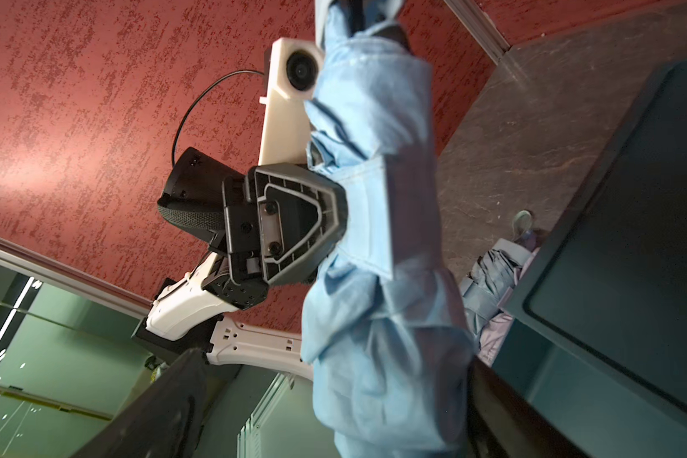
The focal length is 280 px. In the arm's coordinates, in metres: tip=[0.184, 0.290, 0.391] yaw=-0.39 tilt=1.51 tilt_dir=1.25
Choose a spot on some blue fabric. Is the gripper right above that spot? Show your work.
Blue fabric: at (387, 339)
Going straight down, the gripper lands at: (324, 365)
Offset right in the image: about 0.030 m
Offset up in the image: about -0.006 m, after correcting for the viewing angle (in raw pixels, the point is above the landing spot)
Image right, in the arm's axes = (cos(yaw), sin(yaw)) = (cos(-0.39), sin(-0.39)) = (0.925, -0.380)
Image up, in the arm's axes = (-sin(yaw), cos(yaw)) = (0.380, 0.925)
Move = offset right * image right + offset up * image up = 0.030 * (0.925, -0.380) + (-0.006) * (0.380, 0.925) = (0.025, -0.017) m
New position = tip + move = (0.184, 0.290) + (0.025, -0.017) = (0.209, 0.273) m
Length of the move = sqrt(0.025^2 + (-0.017)^2) = 0.030 m
Lined up (within 0.02 m)? 0.030 >= 0.02, so no
